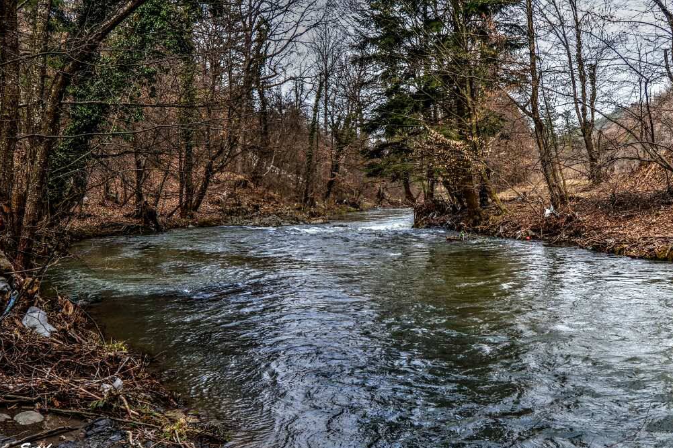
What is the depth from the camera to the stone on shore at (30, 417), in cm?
311.3
